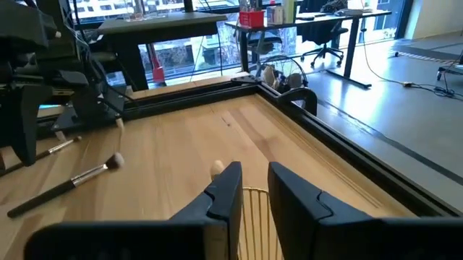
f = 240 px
Operator: If this image were spun half a turn, would the gripper appear right of the dark handle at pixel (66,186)?
Robot: no
Operator: If this photo were cut into a left photo and a right photo, which one, right or left, would the dark handle mostly fit into?
Robot: left
Operator: For a grab at the centre of this view, which way should the robot correct to get the silver ferrule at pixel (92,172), right or left?
Robot: left
Operator: Scanning the camera image from right to left, does the silver ferrule show up earlier than the gripper?
Robot: no
